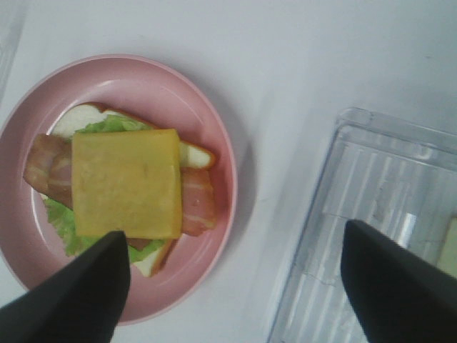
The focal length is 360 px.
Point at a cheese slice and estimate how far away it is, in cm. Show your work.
Location: (126, 176)
Edge pixels: (124, 132), (128, 236)
Size in pixels = √((128 - 124)² + (236 - 132)²) = 104 px
True size ≈ 7.7 cm
Distance = focal length × true size / size in pixels = 360 × 7.7 / 104 = 26.7 cm
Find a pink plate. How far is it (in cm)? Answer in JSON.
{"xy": [132, 83], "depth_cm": 29.4}
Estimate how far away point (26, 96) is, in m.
0.287
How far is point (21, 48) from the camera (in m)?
0.325
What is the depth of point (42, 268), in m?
0.296
